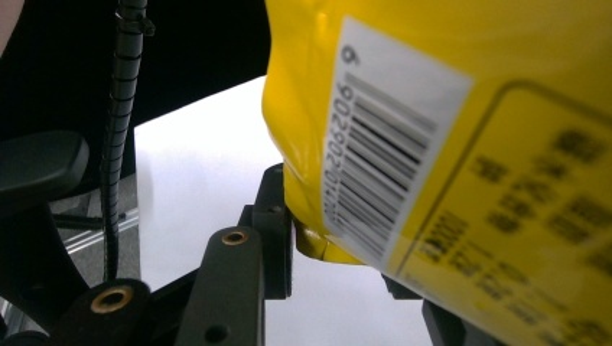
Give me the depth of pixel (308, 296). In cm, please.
Approximately 20.9 cm

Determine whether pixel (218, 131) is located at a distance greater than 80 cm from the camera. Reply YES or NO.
NO

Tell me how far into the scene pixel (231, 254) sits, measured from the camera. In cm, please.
Approximately 7.0 cm

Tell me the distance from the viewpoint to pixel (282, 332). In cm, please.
Approximately 19.6 cm

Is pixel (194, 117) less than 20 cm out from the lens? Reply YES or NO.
NO

